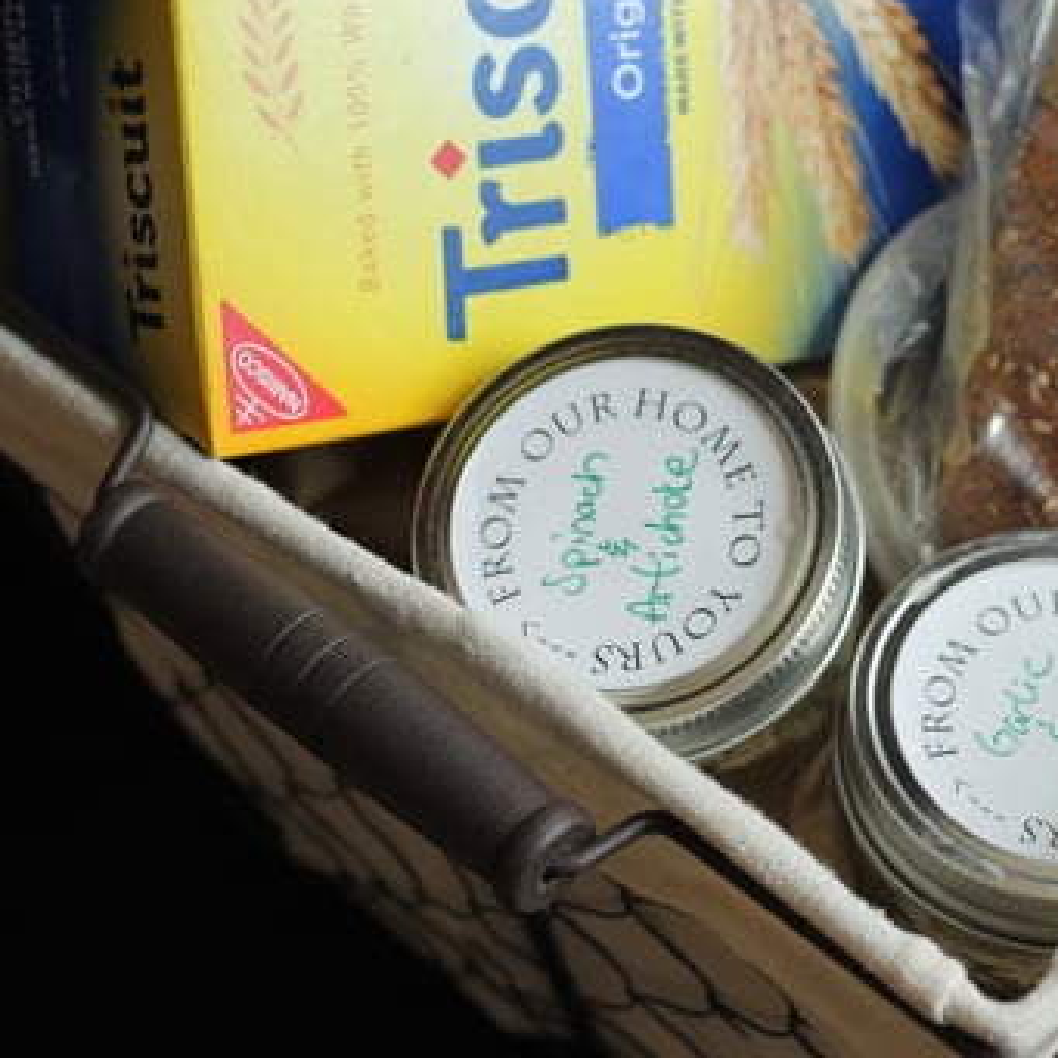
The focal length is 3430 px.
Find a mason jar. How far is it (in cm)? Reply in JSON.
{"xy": [656, 538], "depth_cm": 58.0}
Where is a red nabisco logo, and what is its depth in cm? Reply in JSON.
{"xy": [268, 380], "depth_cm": 59.2}
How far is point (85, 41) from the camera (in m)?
0.593
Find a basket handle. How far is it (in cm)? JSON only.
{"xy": [333, 693], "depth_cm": 51.4}
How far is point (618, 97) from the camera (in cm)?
61.9
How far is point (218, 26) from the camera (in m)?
0.575
